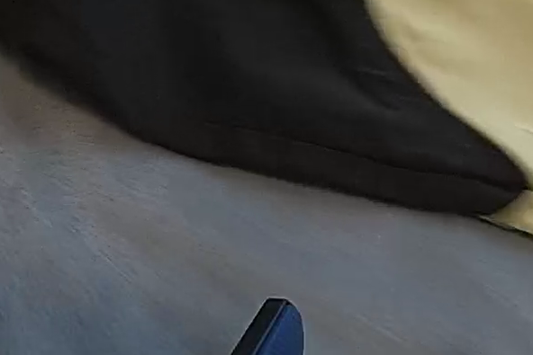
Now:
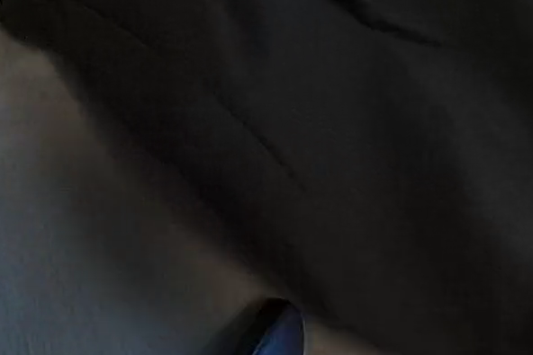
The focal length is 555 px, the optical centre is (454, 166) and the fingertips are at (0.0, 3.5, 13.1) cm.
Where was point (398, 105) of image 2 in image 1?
[183, 16]
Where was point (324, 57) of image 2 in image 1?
[134, 0]
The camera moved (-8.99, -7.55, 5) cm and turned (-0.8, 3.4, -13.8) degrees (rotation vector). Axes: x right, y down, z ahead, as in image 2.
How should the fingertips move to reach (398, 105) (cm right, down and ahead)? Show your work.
Same point in image 1: (183, 16)
Lens distortion: too large to triangulate
Depth by eye: about 14.7 cm
Right of the camera = (x - centre x) * depth / focal length = (398 - 454) * 14.7 / 555 = -1.5 cm
Down from the camera = (y - centre y) * depth / focal length = (105 - 166) * 14.7 / 555 = -1.6 cm
From the fingertips = (right, down, depth) - fingertips = (-1.5, -1.6, 14.7) - (0.0, 3.5, 13.1) = (-1.5, -5.1, 1.6) cm
If I closed now, would that point be between the fingertips? no
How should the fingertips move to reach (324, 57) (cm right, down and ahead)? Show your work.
Same point in image 1: (134, 0)
Lens distortion: too large to triangulate
Depth by eye: about 13.6 cm
Right of the camera: about -3.3 cm
Down from the camera: about -2.8 cm
From the fingertips = (right, down, depth) - fingertips = (-3.3, -2.8, 13.6) - (0.0, 3.5, 13.1) = (-3.3, -6.3, 0.5) cm
If I closed now, would that point be between the fingertips? no
